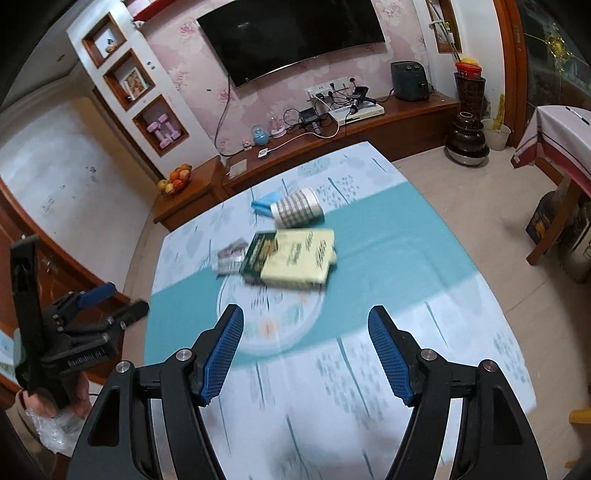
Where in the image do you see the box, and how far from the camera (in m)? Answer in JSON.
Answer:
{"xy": [291, 256], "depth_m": 0.364}

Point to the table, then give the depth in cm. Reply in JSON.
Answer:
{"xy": [424, 236], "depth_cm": 33.7}

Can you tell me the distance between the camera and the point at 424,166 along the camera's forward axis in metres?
1.399

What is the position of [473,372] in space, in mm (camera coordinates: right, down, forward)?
(69, 49, 64)

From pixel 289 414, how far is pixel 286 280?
0.203 m

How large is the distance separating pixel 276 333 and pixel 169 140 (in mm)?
1692

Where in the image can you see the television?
(291, 33)

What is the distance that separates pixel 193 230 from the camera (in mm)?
575

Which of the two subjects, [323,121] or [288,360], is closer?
[288,360]

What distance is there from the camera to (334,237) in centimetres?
39.6

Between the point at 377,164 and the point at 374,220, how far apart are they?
175 millimetres

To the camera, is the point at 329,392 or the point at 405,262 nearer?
the point at 329,392

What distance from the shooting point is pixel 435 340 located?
9.68 inches

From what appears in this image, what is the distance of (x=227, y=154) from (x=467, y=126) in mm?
1814

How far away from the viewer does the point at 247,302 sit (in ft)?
1.240

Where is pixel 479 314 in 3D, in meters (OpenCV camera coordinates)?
(0.241, 0.086, 0.237)

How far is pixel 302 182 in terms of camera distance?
20.58 inches

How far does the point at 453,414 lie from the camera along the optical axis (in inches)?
7.09

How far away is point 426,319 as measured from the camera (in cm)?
26.6

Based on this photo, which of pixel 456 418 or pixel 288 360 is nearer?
pixel 456 418
